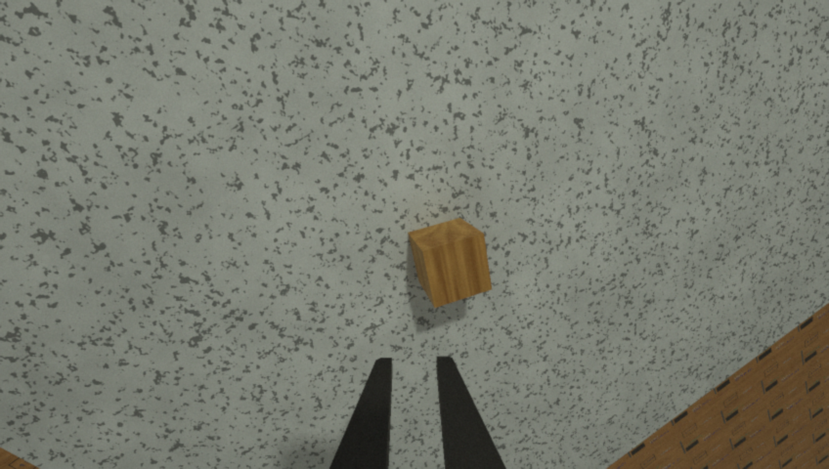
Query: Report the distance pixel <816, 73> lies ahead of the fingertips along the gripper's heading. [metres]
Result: 0.227 m
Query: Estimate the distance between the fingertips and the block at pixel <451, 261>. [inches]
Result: 3.7 in
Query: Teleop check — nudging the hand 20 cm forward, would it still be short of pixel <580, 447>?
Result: No
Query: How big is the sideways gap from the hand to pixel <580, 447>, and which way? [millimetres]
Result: 177 mm right
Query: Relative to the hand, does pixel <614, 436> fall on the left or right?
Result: Right
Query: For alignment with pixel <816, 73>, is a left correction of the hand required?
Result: No
